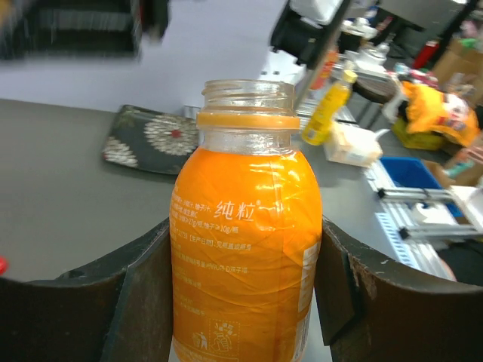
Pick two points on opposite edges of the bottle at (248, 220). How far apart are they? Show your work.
Physical size ≈ 5.7 cm
Edge pixels: (170, 220), (321, 220)
Size in the image = 321 − 170 = 151 px
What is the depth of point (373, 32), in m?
1.193
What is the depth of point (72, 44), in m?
0.168
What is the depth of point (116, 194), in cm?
56.9
